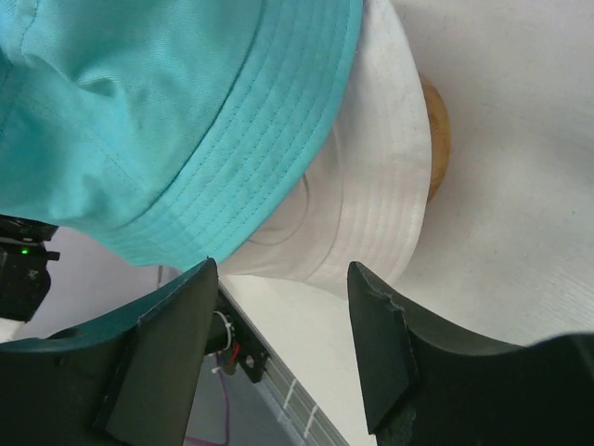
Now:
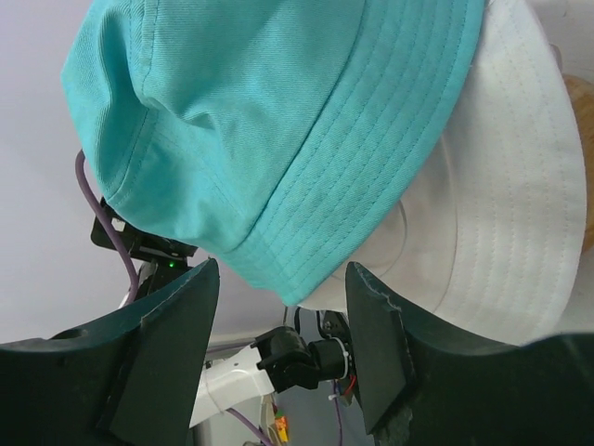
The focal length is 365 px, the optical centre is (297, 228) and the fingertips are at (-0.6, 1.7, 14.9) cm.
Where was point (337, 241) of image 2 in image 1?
[254, 207]
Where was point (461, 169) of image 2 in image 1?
[347, 141]
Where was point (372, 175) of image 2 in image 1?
[284, 146]
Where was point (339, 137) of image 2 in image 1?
[252, 110]
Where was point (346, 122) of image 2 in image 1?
[258, 96]
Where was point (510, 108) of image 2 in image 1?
[383, 94]
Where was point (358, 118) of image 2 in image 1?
[269, 93]
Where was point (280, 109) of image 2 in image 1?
[192, 80]
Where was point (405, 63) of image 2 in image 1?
[303, 43]
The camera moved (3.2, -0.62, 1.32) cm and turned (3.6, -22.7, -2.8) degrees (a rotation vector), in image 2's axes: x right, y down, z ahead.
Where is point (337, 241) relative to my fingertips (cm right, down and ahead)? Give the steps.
Match in image 1: (254, 207)
Lens distortion: small
With the camera's turn undone = (254, 207) rotated by (-3.6, 22.7, 2.8) degrees = (402, 231)
Parallax in x = 402 - 337 = 65 px
Pixels from centre = 402 - 297 = 105 px
Depth = (focal length * move right - pixels from centre * move ahead) / parallax = (365 * 3.2 - 105 * 1.32) / 65 = (1168 - 138.6) / 65 = 1029.4 / 65 = 15.8 cm
Right of the camera = (x - centre x) * depth / focal length = (337 - 297) * 15.8 / 365 = 1.7 cm
Down from the camera = (y - centre y) * depth / focal length = (241 - 228) * 15.8 / 365 = 0.6 cm
Offset = (right, down, depth) - fingertips = (1.7, 0.6, 15.8) - (-0.6, 1.7, 14.9) = (2.3, -1.1, 0.9) cm
Would closing now pinch that exact spot? maybe
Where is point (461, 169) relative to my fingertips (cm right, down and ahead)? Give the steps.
Match in image 1: (347, 141)
Lens distortion: small
With the camera's turn undone = (347, 141) rotated by (-3.6, 22.7, 2.8) degrees = (515, 161)
Parallax in x = 515 - 461 = 54 px
Pixels from centre = 515 - 297 = 218 px
Depth = (focal length * move right - pixels from centre * move ahead) / parallax = (365 * 3.2 - 218 * 1.32) / 54 = (1168 - 287.76) / 54 = 880.24 / 54 = 16.3 cm
Right of the camera = (x - centre x) * depth / focal length = (461 - 297) * 16.3 / 365 = 7.3 cm
Down from the camera = (y - centre y) * depth / focal length = (169 - 228) * 16.3 / 365 = -2.6 cm
Offset = (right, down, depth) - fingertips = (7.3, -2.6, 16.3) - (-0.6, 1.7, 14.9) = (7.9, -4.3, 1.4) cm
Would closing now pinch that exact spot? no
